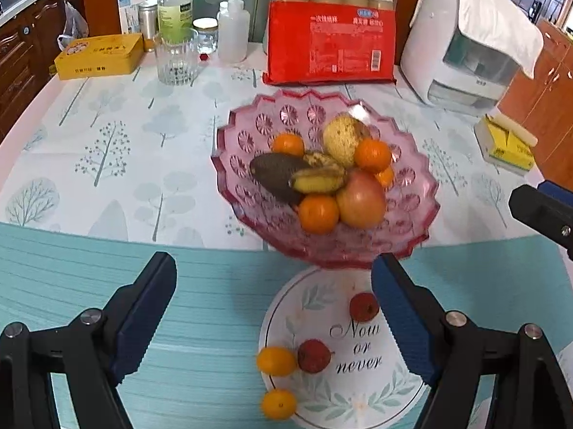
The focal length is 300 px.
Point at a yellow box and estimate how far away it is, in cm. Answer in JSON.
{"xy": [114, 54], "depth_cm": 48.8}
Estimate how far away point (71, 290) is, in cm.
26.2
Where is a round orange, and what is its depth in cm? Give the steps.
Pixel: (319, 212)
Edges: (298, 214), (339, 214)
Size in pixels = 339 − 298 = 41 px
True size ≈ 4.5 cm
Depth = focal length × true size / size in pixels = 300 × 4.5 / 41 = 32.9 cm
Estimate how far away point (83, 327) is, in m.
0.07
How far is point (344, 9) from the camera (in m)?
0.47
